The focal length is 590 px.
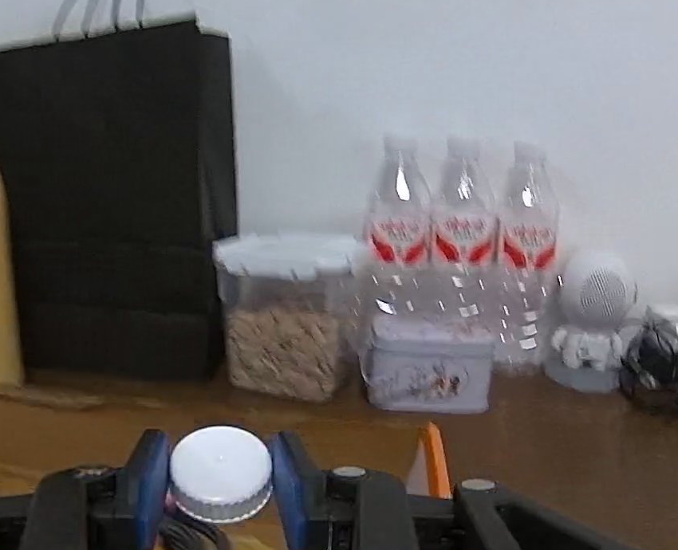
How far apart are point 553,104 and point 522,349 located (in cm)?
24.6

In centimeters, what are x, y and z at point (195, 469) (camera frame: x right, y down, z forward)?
(-3.1, 4.3, 12.3)

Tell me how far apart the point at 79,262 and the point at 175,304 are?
0.343ft

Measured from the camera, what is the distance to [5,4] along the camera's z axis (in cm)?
57.2

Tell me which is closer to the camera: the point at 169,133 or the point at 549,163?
the point at 169,133

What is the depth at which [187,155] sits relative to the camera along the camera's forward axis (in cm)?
48.2

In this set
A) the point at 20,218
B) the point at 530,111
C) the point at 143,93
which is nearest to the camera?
the point at 143,93

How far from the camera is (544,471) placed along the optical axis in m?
0.394

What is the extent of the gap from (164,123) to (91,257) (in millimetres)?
144

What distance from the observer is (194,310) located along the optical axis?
51.2 centimetres

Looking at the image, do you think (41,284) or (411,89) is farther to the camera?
(411,89)

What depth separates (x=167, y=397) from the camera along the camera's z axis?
49.5 cm

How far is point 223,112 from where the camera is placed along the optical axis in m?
0.528

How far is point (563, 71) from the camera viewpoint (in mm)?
554

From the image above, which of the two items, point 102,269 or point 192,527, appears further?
point 102,269

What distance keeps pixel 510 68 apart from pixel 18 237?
520 millimetres

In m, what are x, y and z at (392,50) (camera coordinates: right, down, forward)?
(0.059, -0.222, 0.563)

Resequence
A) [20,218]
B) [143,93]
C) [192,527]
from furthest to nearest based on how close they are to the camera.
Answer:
[20,218] → [143,93] → [192,527]

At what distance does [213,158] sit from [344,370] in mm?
219

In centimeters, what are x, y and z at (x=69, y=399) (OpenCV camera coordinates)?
(-15.7, 7.4, 31.8)

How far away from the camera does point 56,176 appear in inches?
20.01

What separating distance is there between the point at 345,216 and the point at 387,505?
0.524 m

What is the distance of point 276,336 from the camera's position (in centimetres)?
48.9
